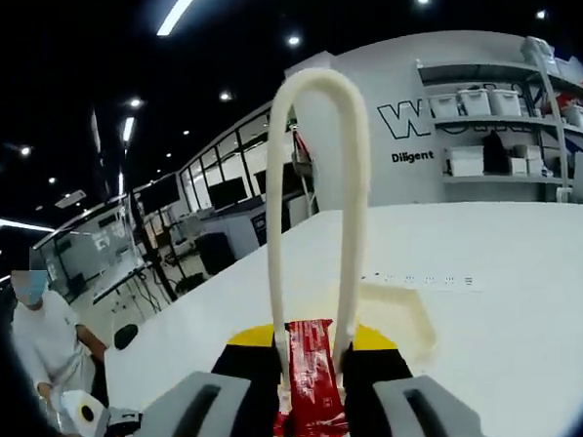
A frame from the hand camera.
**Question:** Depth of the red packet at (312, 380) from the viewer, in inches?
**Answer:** 2.8 inches

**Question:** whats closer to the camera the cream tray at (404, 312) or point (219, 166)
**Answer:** The cream tray at (404, 312)

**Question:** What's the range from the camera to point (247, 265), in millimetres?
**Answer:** 664 millimetres

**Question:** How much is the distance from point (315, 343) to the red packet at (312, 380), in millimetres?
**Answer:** 25 millimetres

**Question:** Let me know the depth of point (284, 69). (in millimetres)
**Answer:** 2416 millimetres

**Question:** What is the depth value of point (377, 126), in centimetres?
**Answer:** 219.1 centimetres

